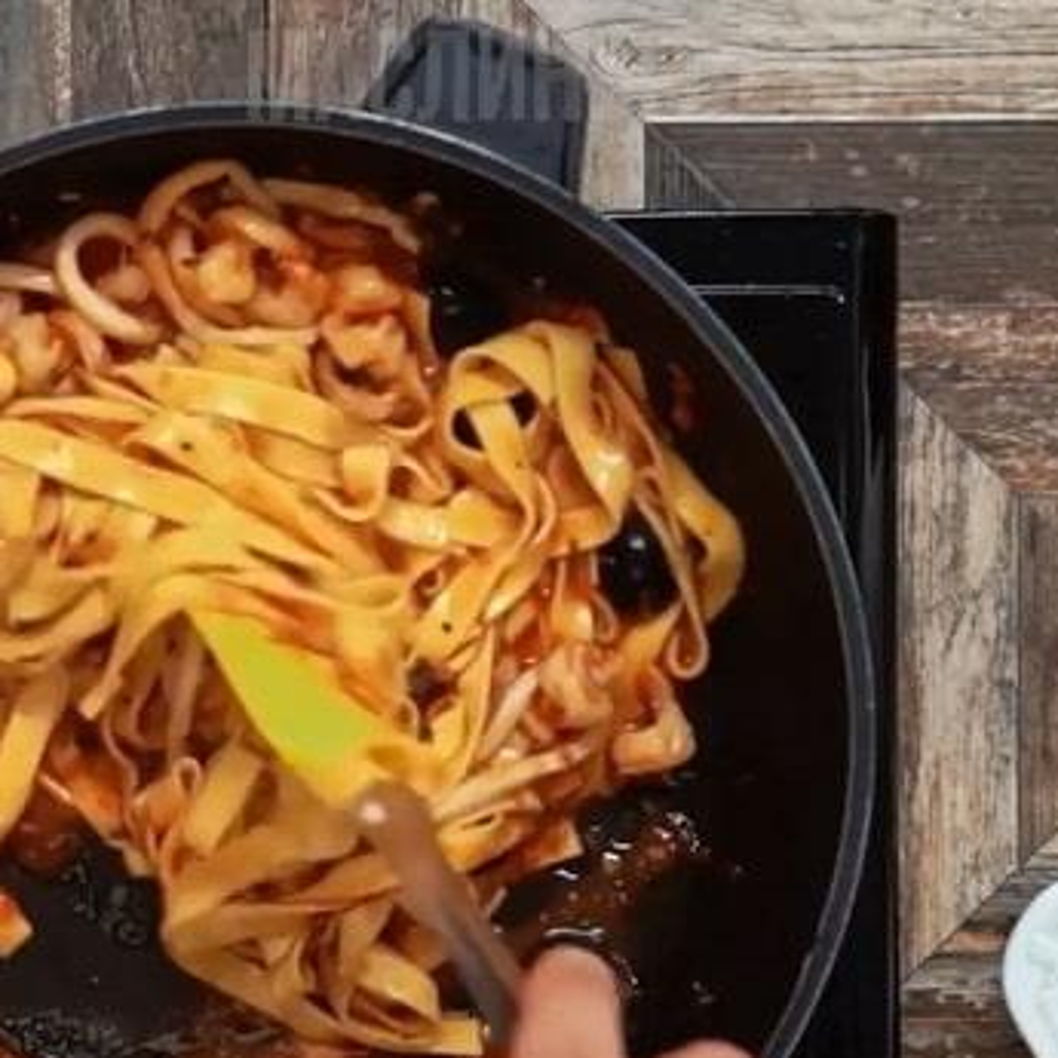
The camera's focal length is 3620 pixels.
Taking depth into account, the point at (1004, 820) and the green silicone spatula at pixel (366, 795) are 7.9 inches apart.
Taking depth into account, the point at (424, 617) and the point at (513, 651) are 0.9 inches apart.
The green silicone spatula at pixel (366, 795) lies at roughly 30.7 inches from the camera.
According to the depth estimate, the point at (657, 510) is 32.8 inches from the camera.
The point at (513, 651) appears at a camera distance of 32.9 inches.
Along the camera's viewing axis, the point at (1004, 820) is 35.8 inches out.
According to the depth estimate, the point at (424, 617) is 32.6 inches from the camera.
